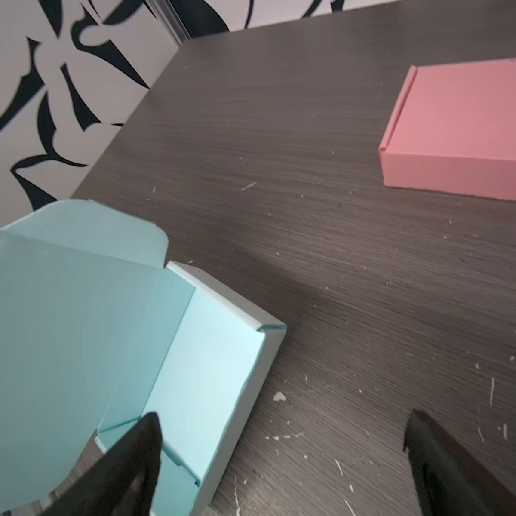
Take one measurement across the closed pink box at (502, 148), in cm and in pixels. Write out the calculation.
Actual size ≈ 10.9 cm
Endpoints: (496, 198), (513, 59)
Apparent size = √((513 − 496)² + (198 − 59)²) = 140 px
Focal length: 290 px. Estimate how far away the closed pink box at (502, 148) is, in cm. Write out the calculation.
Depth = focal length × actual size ÷ apparent size = 290 × 10.9 ÷ 140 = 22.6 cm
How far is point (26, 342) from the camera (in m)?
0.174
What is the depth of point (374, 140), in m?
0.323
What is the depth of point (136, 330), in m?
0.239
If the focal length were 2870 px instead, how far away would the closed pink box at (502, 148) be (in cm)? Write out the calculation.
Depth = focal length × actual size ÷ apparent size = 2870 × 10.9 ÷ 140 = 223.4 cm
